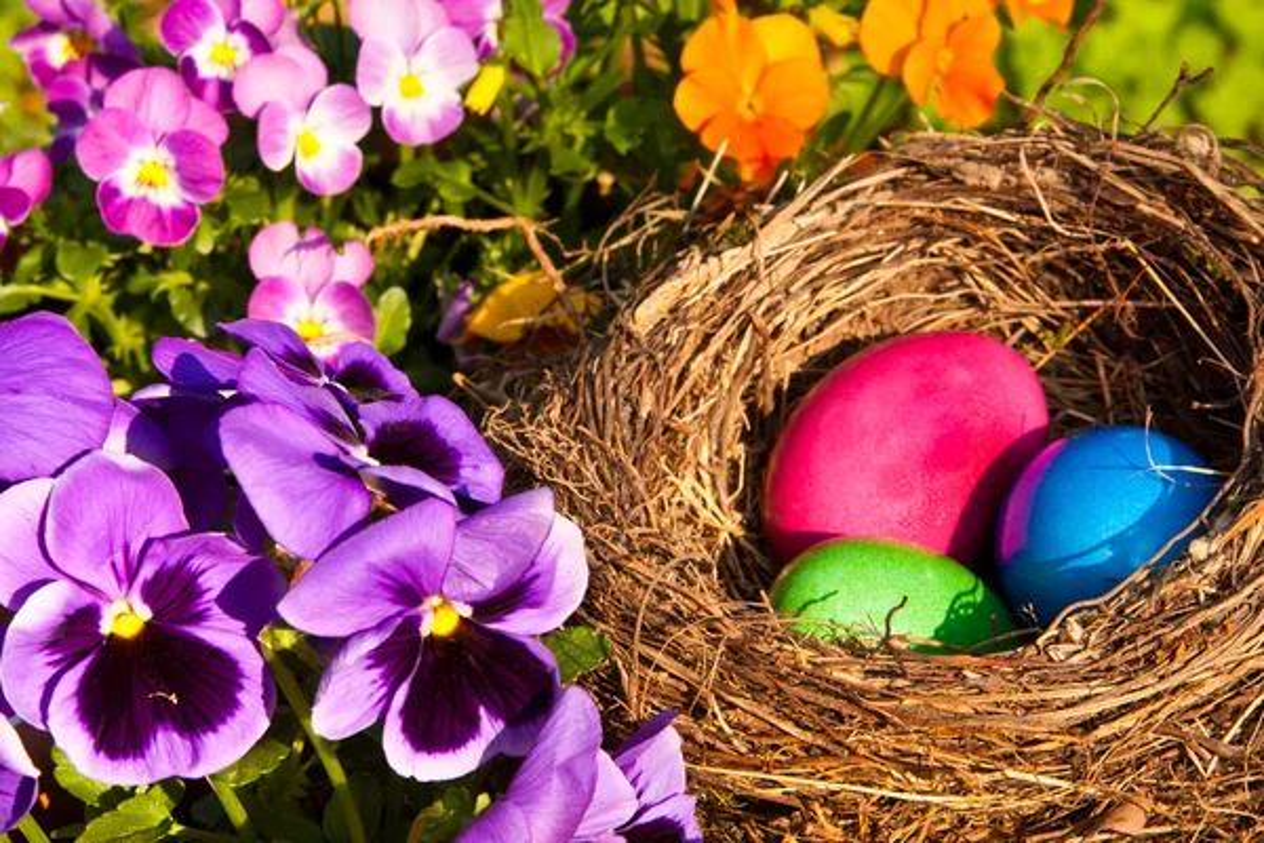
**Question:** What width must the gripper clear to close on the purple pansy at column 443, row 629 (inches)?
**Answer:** It measures about 1.9in.

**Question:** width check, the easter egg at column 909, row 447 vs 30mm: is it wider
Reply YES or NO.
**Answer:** YES

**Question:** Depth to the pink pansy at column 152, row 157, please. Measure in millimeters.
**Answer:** Close to 494mm.

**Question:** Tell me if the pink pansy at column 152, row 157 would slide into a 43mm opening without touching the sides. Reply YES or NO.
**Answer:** YES

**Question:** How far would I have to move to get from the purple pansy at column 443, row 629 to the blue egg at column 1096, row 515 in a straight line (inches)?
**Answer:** The distance is about 5.9in.

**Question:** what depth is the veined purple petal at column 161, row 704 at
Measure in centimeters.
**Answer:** Close to 34.6cm.

